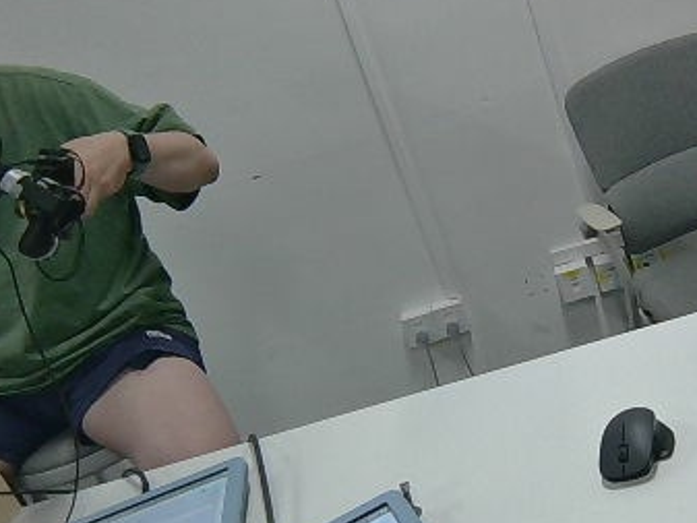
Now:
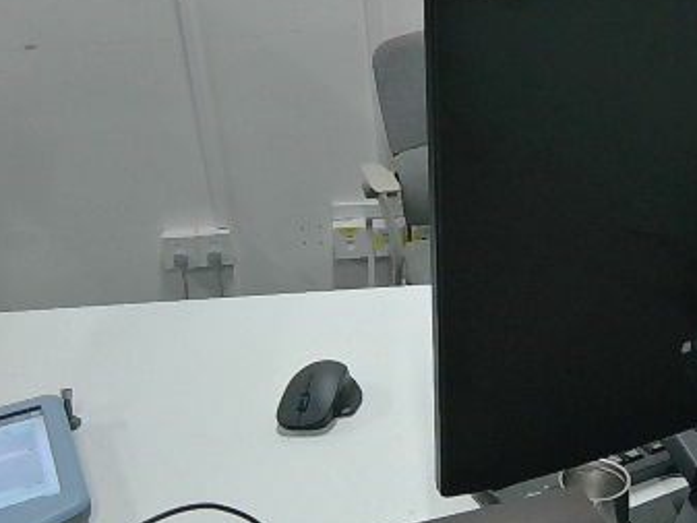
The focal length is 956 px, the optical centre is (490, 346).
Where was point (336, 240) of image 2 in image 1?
[561, 285]
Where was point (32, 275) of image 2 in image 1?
[295, 380]
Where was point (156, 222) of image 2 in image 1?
[393, 306]
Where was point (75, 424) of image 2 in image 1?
[418, 514]
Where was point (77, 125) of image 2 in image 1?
[309, 235]
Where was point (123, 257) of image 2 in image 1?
[370, 346]
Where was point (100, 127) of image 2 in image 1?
[329, 232]
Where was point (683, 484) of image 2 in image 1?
out of view
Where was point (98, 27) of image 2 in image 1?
[310, 144]
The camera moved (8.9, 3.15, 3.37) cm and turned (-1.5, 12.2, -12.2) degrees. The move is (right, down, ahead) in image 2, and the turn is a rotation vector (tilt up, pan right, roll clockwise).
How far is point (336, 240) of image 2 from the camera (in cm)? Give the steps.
Match in image 1: (561, 285)
Lens distortion: small
With the camera's turn undone = (561, 285) rotated by (1.5, -12.2, 12.2) degrees = (372, 254)
Disparity in x = 372 − 336 = 36 px
Pixels from centre = 372 − 490 = -118 px
Depth = (focal length × move right − pixels from centre × move ahead) ÷ disparity = (956 × 8.9 − (-118) × 3.37) ÷ 36 = (8508.4 − (-397.66)) ÷ 36 = 8906.06 ÷ 36 = 247.4 cm
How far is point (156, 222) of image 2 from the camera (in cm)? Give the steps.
Match in image 1: (393, 306)
Lens distortion: small
With the camera's turn undone = (393, 306) rotated by (1.5, -12.2, 12.2) degrees = (195, 236)
Disparity in x = 195 − 156 = 39 px
Pixels from centre = 195 − 490 = -295 px
Depth = (focal length × move right − pixels from centre × move ahead) ÷ disparity = (956 × 8.9 − (-295) × 3.37) ÷ 39 = (8508.4 − (-994.15)) ÷ 39 = 9502.55 ÷ 39 = 243.7 cm
